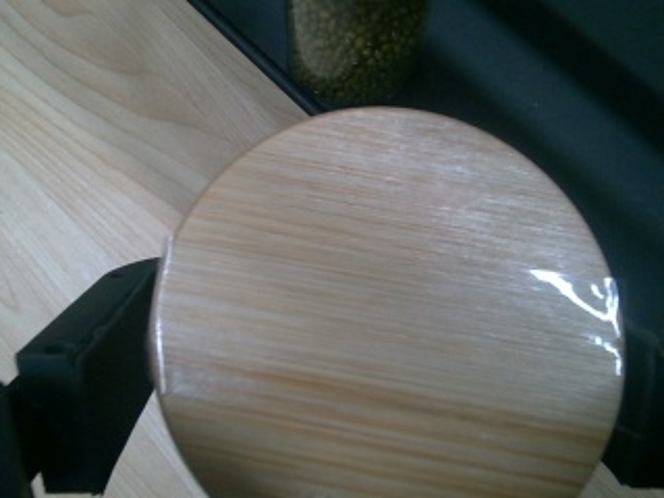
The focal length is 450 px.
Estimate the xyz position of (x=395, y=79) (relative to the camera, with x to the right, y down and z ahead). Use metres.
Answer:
(0.040, -0.109, 0.293)

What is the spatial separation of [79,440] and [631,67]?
37.7 centimetres

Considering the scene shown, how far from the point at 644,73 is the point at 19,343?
0.444 meters

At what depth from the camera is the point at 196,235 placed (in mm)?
77

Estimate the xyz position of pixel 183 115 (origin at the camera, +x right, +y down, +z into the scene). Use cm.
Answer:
(-10.3, -9.3, 30.6)

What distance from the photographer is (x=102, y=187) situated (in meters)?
0.293

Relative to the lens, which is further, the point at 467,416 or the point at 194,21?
the point at 194,21

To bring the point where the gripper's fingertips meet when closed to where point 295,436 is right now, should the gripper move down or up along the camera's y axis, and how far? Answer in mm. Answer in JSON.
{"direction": "down", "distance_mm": 24}

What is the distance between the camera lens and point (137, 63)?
311 millimetres

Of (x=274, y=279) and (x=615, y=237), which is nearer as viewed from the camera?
(x=274, y=279)

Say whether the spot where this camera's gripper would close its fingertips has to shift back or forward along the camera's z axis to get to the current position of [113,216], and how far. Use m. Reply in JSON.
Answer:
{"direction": "forward", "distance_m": 0.177}

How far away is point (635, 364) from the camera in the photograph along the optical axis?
7.8 centimetres

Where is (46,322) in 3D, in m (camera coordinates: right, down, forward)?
(-0.183, 0.047, 0.275)

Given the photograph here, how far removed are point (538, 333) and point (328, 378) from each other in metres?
0.035

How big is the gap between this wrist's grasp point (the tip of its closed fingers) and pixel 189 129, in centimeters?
23.2

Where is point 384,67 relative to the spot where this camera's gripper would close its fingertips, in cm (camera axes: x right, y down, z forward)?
(3.1, -11.7, 16.4)

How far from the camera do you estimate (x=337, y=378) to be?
0.074 metres

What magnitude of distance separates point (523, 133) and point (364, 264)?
0.876 feet

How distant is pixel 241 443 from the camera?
0.072 meters

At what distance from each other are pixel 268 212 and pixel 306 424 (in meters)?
0.036

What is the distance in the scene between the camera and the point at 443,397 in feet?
0.245

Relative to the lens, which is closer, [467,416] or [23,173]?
[467,416]

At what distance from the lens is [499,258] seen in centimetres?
7.8

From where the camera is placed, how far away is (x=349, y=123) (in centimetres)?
8.1

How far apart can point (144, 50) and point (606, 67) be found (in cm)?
31.9
